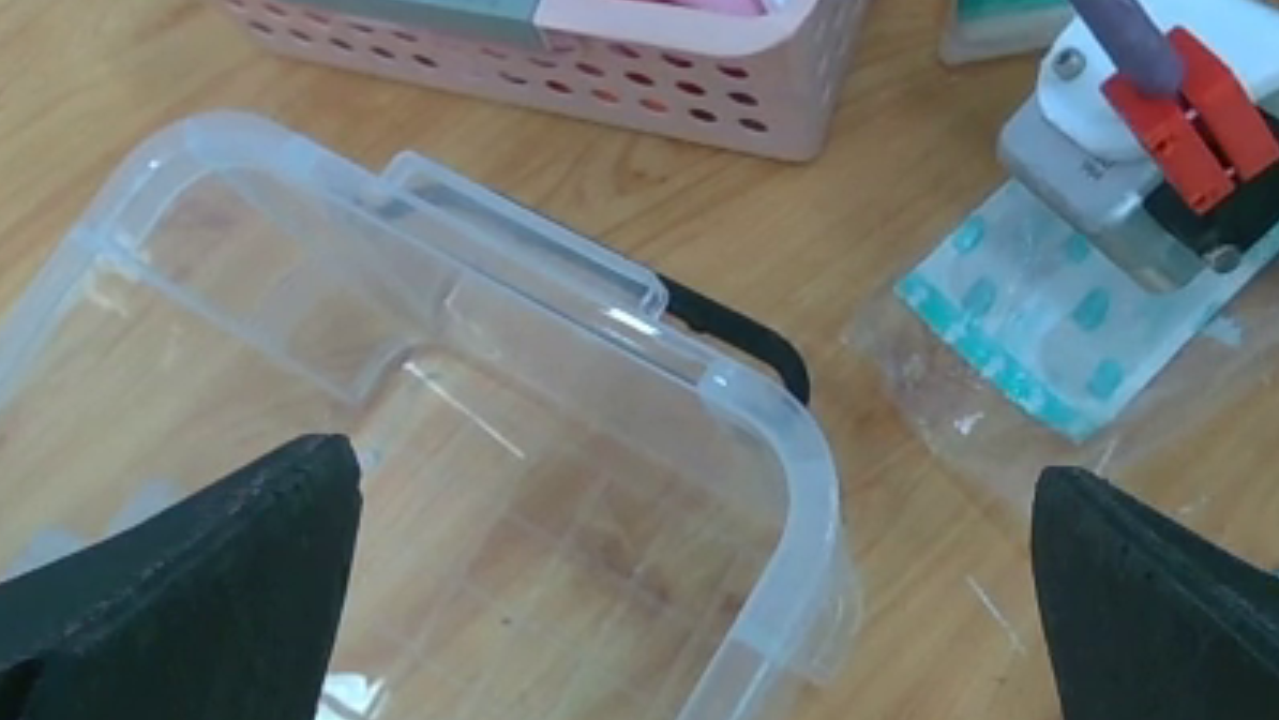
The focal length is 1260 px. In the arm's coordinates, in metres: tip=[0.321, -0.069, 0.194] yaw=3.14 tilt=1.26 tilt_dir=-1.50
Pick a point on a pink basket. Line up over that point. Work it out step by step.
Pink basket: pixel (750, 85)
Where the gripper would land: (775, 575)
Offset right in the picture ≈ -0.017 m
Offset up in the picture ≈ 0.136 m
Picture right, in the arm's axes = (cos(yaw), sin(yaw)) = (cos(3.14), sin(3.14)) = (-1.000, 0.002)
Picture up, in the arm's axes = (-sin(yaw), cos(yaw)) = (-0.002, -1.000)
Move = offset right × picture right + offset up × picture up = -0.017 × (-1.000, 0.002) + 0.136 × (-0.002, -1.000) = (0.017, -0.136) m
Goal = tip + move = (0.321, -0.069) + (0.017, -0.136) = (0.338, -0.205) m
Length of the move = √(0.017² + (-0.136)²) = 0.137 m
Lined up already (within 0.02 m)? 0.137 ≥ 0.02, so no
